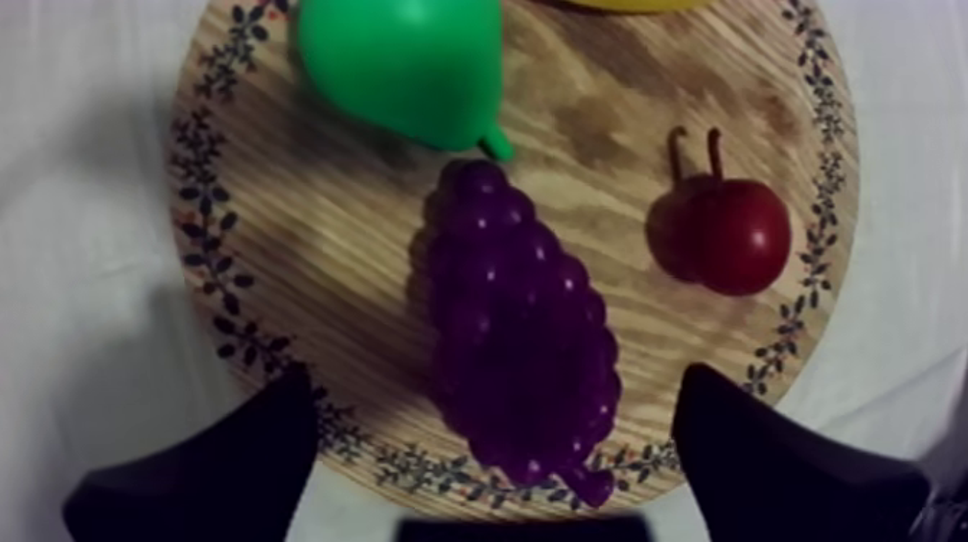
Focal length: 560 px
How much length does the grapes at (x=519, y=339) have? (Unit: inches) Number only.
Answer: 4.2
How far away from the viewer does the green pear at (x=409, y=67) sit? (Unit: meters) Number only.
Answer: 0.161
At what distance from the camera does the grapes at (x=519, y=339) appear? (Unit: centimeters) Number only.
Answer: 18.4
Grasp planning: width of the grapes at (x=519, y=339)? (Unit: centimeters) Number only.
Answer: 6.1
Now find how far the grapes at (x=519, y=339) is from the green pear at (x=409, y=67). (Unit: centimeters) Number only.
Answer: 9.4
